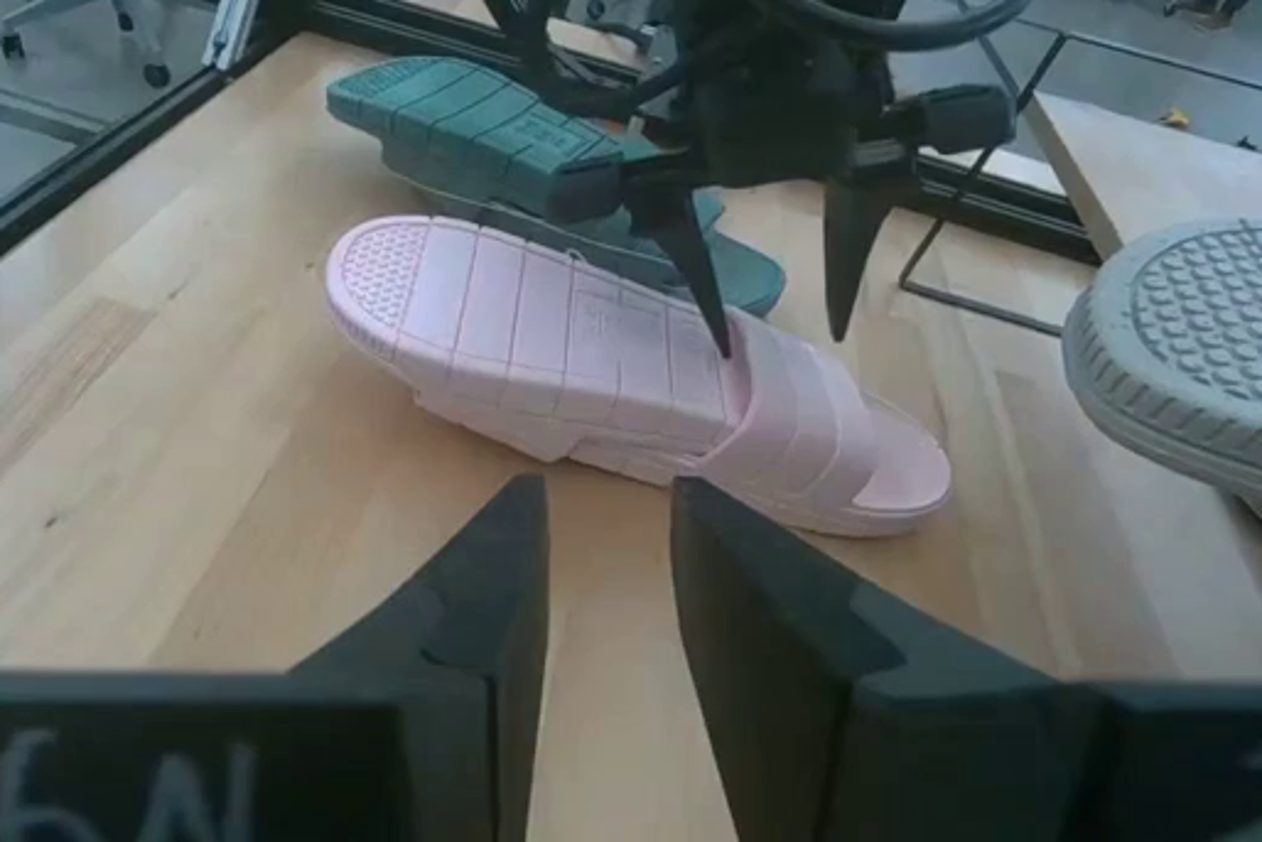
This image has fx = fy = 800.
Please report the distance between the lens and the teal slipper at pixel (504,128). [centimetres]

48.8 centimetres

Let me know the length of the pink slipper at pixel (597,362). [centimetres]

31.7 centimetres

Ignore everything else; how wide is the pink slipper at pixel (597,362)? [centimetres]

9.2 centimetres

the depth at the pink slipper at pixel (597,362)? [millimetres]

356 millimetres

